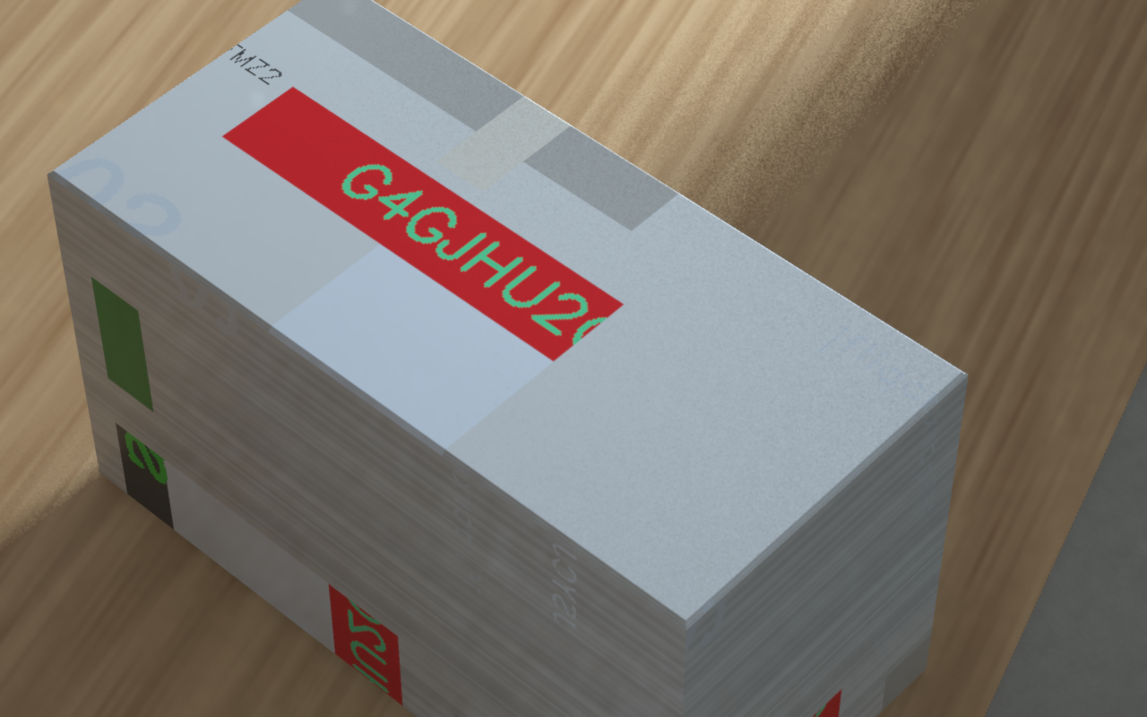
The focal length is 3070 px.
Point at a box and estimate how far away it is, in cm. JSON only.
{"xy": [498, 394], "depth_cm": 44.8}
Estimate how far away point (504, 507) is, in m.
0.437
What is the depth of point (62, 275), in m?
0.566
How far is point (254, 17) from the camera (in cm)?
61.4
